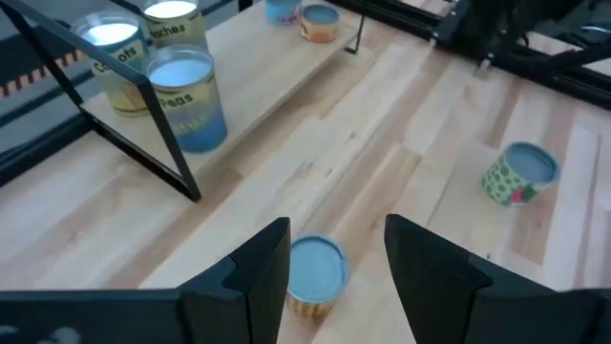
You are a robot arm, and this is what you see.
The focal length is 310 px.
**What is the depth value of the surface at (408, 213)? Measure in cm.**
39.0cm

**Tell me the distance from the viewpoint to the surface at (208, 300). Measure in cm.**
4.1cm

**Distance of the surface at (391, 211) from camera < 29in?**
Yep

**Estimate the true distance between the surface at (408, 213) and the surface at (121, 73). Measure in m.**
0.336m

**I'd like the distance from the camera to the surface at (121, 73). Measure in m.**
0.238m

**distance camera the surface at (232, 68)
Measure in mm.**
462mm

